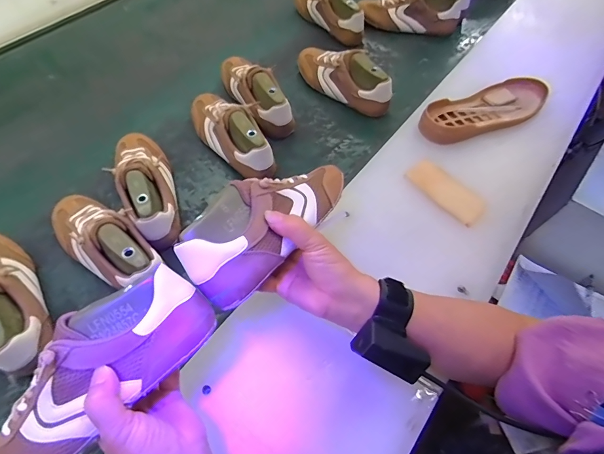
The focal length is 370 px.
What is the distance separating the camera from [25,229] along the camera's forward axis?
0.578 meters

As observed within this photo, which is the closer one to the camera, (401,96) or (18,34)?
(401,96)

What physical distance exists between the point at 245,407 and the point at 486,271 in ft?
1.132

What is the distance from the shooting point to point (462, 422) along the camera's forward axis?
759 mm

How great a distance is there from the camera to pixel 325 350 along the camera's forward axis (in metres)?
0.423

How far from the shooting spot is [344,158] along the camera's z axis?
0.669m

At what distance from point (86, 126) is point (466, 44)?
34.07 inches

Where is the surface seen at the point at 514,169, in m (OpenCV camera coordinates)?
(0.339, -0.091, 0.586)

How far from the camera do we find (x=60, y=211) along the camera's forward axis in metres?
0.564

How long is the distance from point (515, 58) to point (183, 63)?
0.888 metres

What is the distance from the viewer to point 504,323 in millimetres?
384

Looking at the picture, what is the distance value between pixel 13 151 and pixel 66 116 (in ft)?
0.366

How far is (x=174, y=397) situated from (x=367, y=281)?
0.211 m

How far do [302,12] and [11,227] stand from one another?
2.640 ft

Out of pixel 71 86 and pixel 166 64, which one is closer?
pixel 71 86

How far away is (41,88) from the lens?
0.773 meters

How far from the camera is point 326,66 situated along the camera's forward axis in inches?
29.55

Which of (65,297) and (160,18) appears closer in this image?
(65,297)

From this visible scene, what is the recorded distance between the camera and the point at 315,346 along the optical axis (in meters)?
0.425

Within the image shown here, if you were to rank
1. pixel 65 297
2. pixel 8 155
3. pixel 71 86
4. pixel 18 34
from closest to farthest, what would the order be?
pixel 65 297 → pixel 8 155 → pixel 71 86 → pixel 18 34

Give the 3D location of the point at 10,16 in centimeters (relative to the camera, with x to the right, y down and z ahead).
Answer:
(-68.4, -49.2, 86.0)

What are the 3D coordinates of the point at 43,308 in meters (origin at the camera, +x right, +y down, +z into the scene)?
(-0.344, 0.109, 0.489)

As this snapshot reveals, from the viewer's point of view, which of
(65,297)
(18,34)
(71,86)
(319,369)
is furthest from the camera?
(18,34)
